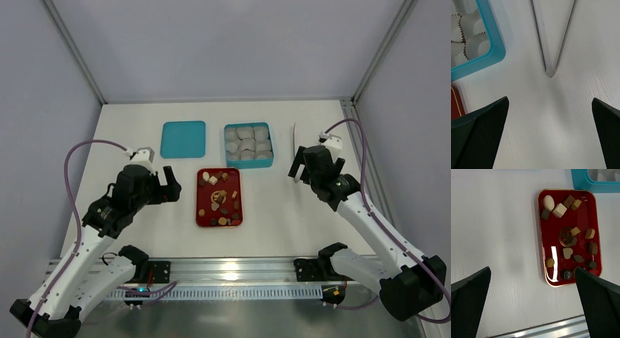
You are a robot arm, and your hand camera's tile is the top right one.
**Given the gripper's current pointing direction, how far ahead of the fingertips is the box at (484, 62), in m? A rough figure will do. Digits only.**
0.13

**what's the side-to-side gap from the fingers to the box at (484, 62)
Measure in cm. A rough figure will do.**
left: 14

